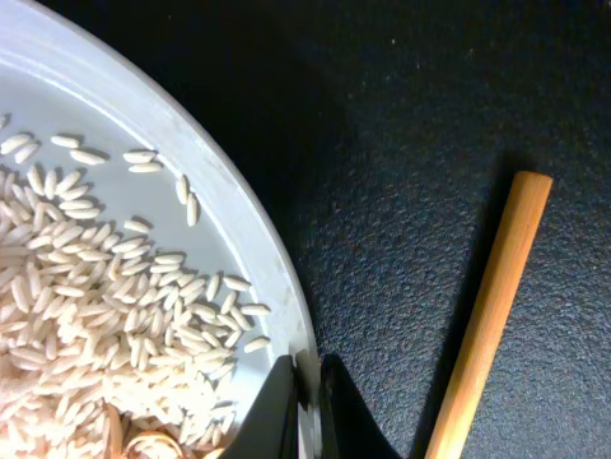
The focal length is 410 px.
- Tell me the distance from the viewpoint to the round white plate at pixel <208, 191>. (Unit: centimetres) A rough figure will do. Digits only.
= 9
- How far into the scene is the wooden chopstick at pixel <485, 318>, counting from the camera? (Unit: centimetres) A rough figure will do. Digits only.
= 10
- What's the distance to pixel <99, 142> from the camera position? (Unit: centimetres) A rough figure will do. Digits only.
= 9
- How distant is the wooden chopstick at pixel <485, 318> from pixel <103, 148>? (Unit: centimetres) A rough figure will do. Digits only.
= 10
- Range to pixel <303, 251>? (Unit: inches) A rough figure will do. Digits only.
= 4
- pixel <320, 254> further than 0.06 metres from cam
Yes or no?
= yes
